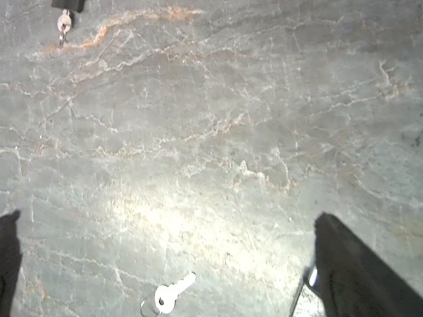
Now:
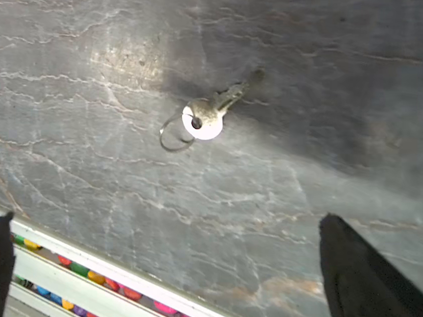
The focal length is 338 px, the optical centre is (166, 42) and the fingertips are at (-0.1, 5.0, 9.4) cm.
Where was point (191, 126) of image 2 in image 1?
[158, 303]
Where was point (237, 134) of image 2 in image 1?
[182, 312]
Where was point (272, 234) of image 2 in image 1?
out of view
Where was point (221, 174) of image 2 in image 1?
out of view
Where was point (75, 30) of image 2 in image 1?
[104, 234]
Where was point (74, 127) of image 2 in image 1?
[95, 295]
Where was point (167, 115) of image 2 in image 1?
[146, 294]
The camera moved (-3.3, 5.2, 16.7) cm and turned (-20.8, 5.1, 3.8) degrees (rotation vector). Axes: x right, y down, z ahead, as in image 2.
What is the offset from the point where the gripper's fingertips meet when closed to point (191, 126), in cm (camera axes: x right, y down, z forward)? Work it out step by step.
Same point in image 1: (158, 303)
Lens distortion: small
With the camera's turn undone = (158, 303) rotated by (20.8, -5.1, -3.8) degrees = (142, 146)
Shift in x = 142 - 191 = -49 px
Pixels from centre = 142 - 166 = -24 px
Depth = (focal length * move right - pixels from centre * move ahead) / shift = (338 * (-3.3) - (-24) * 16.7) / (-49) = (-1115.4 - (-400.8)) / (-49) = -714.6 / (-49) = 14.6 cm
Right of the camera ≈ 1.1 cm
Down from the camera ≈ 3.4 cm
From the fingertips = (right, down, depth) - fingertips = (1.1, 3.4, 14.6) - (-0.1, 5.0, 9.4) = (1.2, -1.6, 5.2) cm
Is that point where the fingertips would close? no
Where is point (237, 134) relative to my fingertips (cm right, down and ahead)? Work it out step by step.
Same point in image 1: (182, 312)
Lens distortion: small
With the camera's turn undone = (182, 312) rotated by (20.8, -5.1, -3.8) degrees = (162, 150)
Shift in x = 162 - 237 = -75 px
Pixels from centre = 162 - 166 = -4 px
Depth = (focal length * move right - pixels from centre * move ahead) / shift = (338 * (-3.3) - (-4) * 16.7) / (-75) = (-1115.4 - (-66.8)) / (-75) = -1048.6 / (-75) = 14.0 cm
Right of the camera ≈ 2.9 cm
Down from the camera ≈ 3.6 cm
From the fingertips = (right, down, depth) - fingertips = (2.9, 3.6, 14.0) - (-0.1, 5.0, 9.4) = (3.0, -1.4, 4.6) cm
Is that point where the fingertips would close? no
